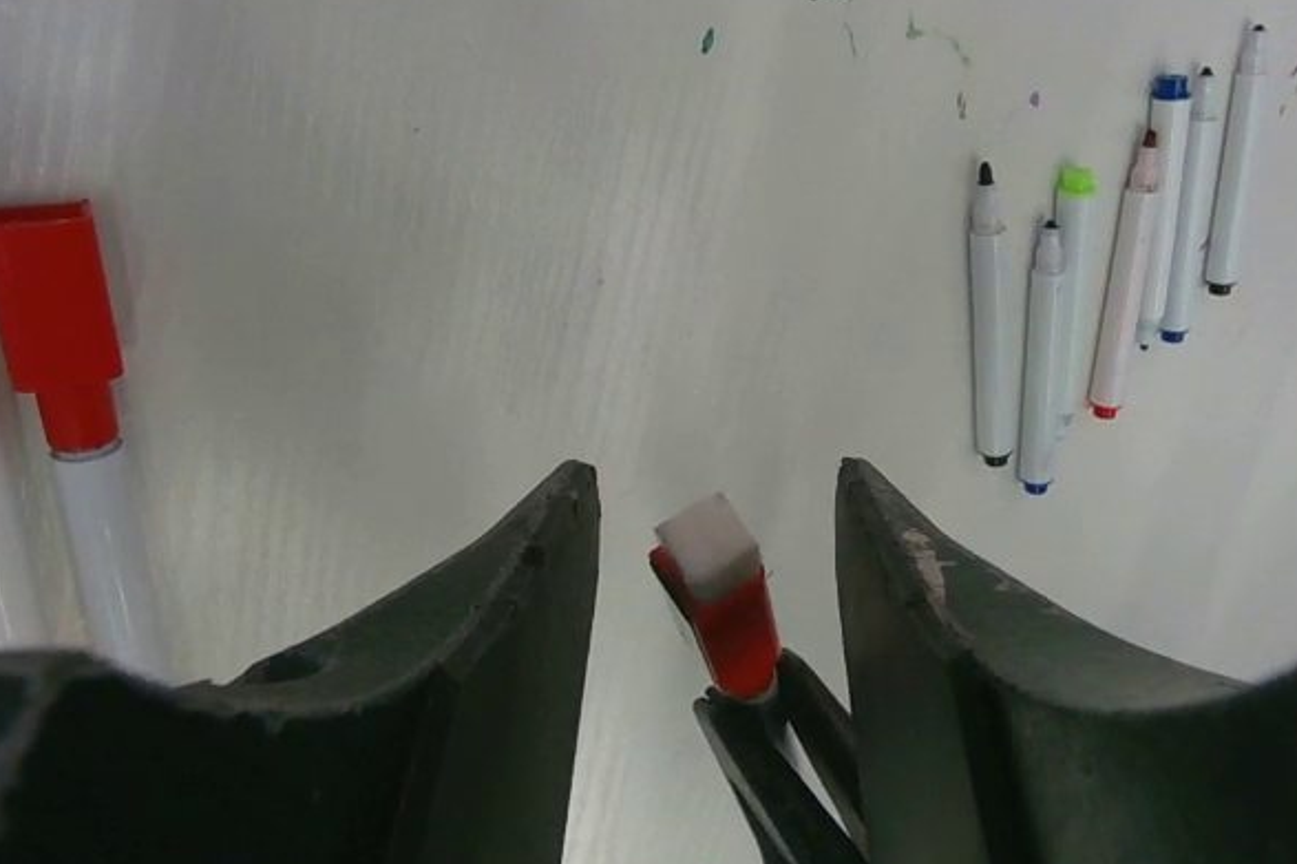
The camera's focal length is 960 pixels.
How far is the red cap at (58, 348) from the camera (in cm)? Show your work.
True size ≈ 3.5 cm
Opposite edges: (30, 206), (80, 452)
Size in pixels = √((80 − 30)² + (452 − 206)²) = 251 px
Distance = focal length × true size ÷ size in pixels = 960 × 3.5 ÷ 251 = 13.4 cm
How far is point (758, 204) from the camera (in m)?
0.200
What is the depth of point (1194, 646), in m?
0.414
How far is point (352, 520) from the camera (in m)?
0.171
